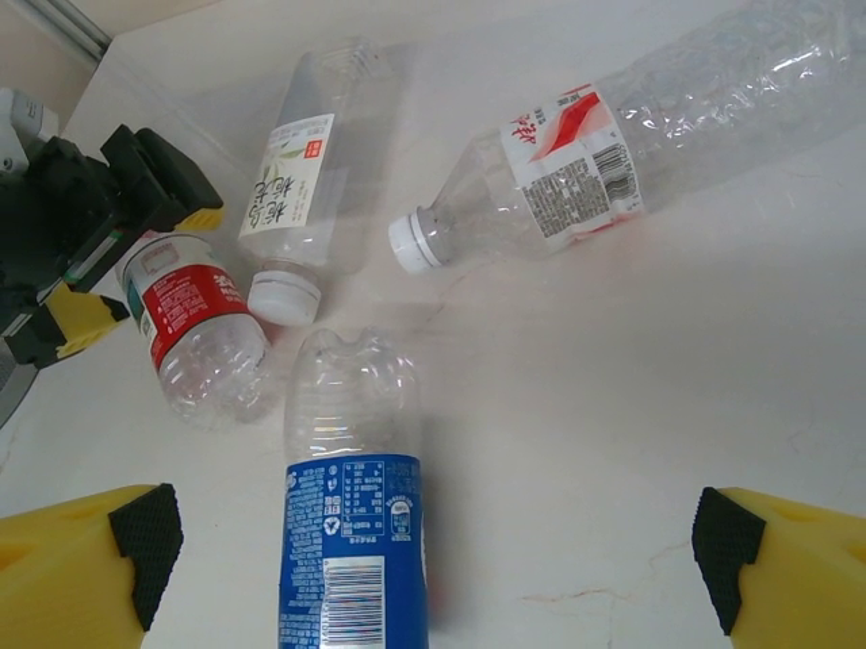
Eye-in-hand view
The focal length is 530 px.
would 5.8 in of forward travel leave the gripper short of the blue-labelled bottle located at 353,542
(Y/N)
N
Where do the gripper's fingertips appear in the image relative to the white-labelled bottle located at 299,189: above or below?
below
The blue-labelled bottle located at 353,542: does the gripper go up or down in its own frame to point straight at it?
down
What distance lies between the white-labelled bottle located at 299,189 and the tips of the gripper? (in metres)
0.257
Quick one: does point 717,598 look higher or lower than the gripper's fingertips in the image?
lower
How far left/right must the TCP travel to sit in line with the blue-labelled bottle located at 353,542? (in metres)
left by 0.032
